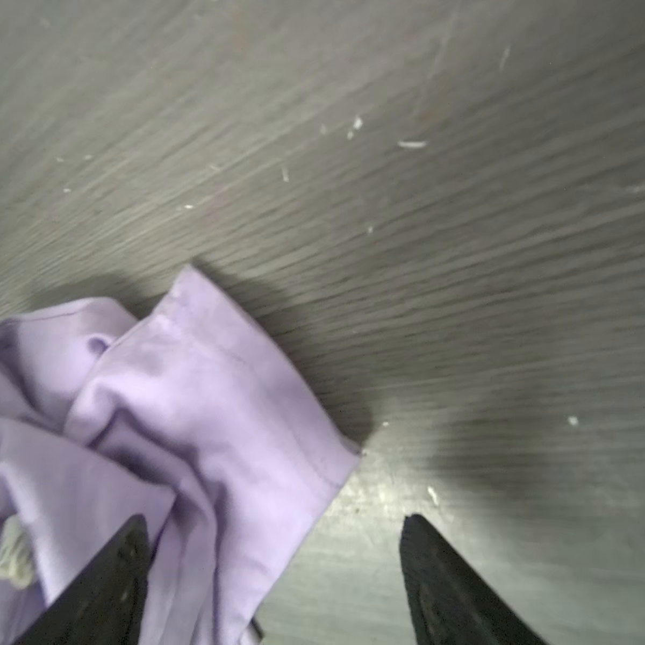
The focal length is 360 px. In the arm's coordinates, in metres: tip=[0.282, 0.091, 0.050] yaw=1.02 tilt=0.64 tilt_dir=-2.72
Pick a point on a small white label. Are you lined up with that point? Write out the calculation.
Small white label: at (12, 567)
Where the gripper would land, going straight down: (324, 475)
Error right in the image ≈ -0.078 m
Error up in the image ≈ -0.022 m
Image right, in the arm's axes = (cos(yaw), sin(yaw)) = (cos(1.02), sin(1.02)) = (0.523, 0.852)
Image up, in the arm's axes = (-sin(yaw), cos(yaw)) = (-0.852, 0.523)
Move = error right × image right + error up × image up = -0.078 × (0.523, 0.852) + (-0.022) × (-0.852, 0.523) = (-0.022, -0.078) m
Goal = tip + move = (0.282, 0.091) + (-0.022, -0.078) = (0.260, 0.013) m
Distance to move = √((-0.022)² + (-0.078)²) = 0.081 m
Lined up (within 0.02 m)? 0.081 ≥ 0.02, so no
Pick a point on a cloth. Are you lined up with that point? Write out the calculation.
Cloth: at (91, 415)
Where the gripper would land, going straight down: (324, 475)
Error right in the image ≈ -0.085 m
Error up in the image ≈ 0.012 m
Image right, in the arm's axes = (cos(yaw), sin(yaw)) = (cos(1.02), sin(1.02)) = (0.523, 0.852)
Image up, in the arm's axes = (-sin(yaw), cos(yaw)) = (-0.852, 0.523)
Move = error right × image right + error up × image up = -0.085 × (0.523, 0.852) + 0.012 × (-0.852, 0.523) = (-0.055, -0.066) m
Goal = tip + move = (0.282, 0.091) + (-0.055, -0.066) = (0.227, 0.025) m
Distance to move = √((-0.055)² + (-0.066)²) = 0.086 m
Lined up (within 0.02 m)? 0.086 ≥ 0.02, so no
